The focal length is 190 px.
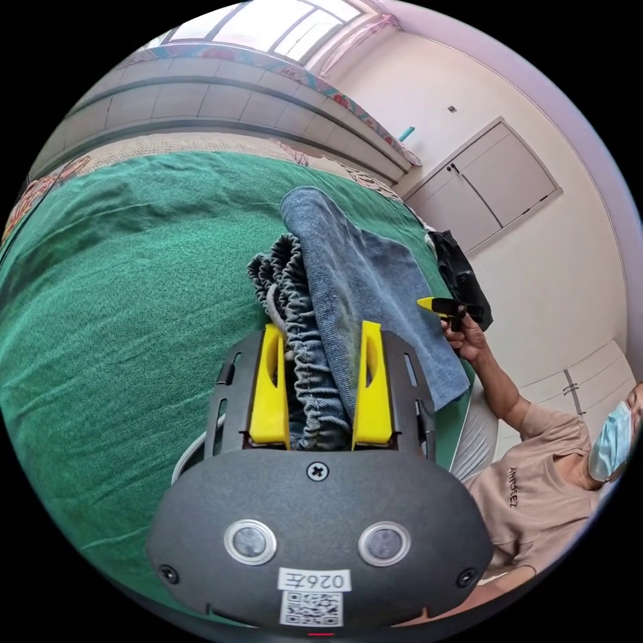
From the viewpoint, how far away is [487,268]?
2.061m

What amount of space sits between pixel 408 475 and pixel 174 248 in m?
0.295

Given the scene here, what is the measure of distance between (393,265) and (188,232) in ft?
1.240

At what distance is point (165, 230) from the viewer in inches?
7.19

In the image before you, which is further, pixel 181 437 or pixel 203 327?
pixel 203 327

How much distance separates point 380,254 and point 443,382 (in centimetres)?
29.5

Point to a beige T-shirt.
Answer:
(536, 495)

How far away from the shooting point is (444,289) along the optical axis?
719 millimetres

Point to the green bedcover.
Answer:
[120, 281]

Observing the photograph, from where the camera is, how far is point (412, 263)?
40.7 cm

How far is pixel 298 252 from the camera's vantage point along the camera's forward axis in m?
0.163

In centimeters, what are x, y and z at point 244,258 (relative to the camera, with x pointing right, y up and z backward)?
(-10.8, 9.4, -23.3)

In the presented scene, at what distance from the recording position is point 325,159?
646 mm

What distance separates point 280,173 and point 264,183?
0.080 meters

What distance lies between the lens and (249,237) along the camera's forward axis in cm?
25.5

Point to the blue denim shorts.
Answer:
[355, 281]

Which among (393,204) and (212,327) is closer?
(212,327)

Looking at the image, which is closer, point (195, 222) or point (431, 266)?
point (195, 222)

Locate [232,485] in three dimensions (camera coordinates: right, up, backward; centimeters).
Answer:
(-2.7, -4.7, -4.0)

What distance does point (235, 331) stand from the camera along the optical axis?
188 millimetres
